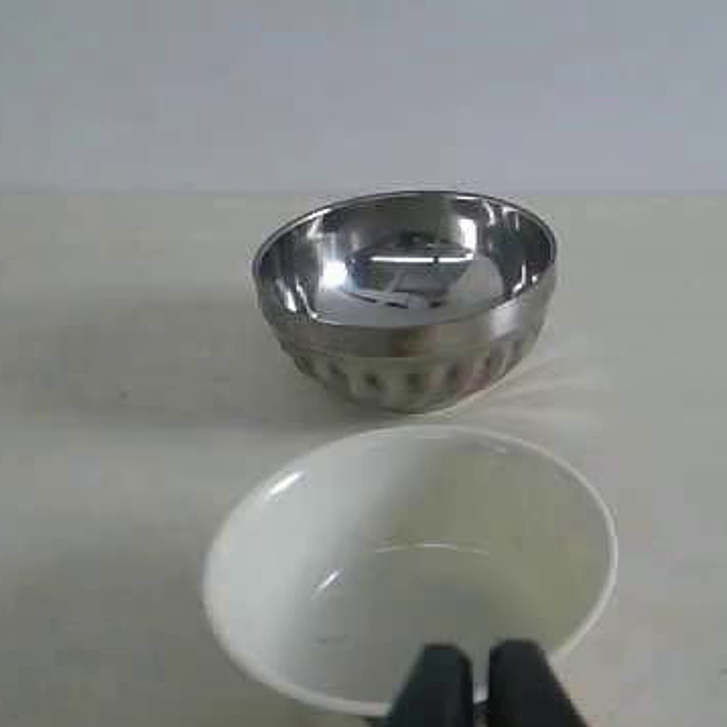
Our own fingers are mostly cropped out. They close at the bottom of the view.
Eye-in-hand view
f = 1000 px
From the jaws, how far left or right is the dimpled bowl seen at x=405, y=291 in m? Number only. Use signs: + is right.
-0.035
Is the white bowl seen at x=411, y=563 less than 0.1 metres from where the fingers end?
No
How much does the wrist need to advance for the fingertips to be even with the dimpled bowl seen at x=405, y=291 in m? Number only.
0.391
